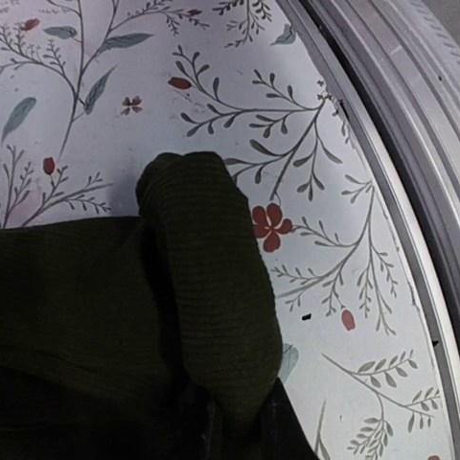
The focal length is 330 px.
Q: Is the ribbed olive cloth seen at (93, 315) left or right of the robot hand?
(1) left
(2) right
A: (1) left
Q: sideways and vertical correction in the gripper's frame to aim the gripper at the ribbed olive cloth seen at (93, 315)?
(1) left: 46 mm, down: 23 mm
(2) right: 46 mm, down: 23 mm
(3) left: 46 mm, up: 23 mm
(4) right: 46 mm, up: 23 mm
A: (3) left: 46 mm, up: 23 mm
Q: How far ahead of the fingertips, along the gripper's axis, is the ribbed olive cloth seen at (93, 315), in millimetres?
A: 8 mm
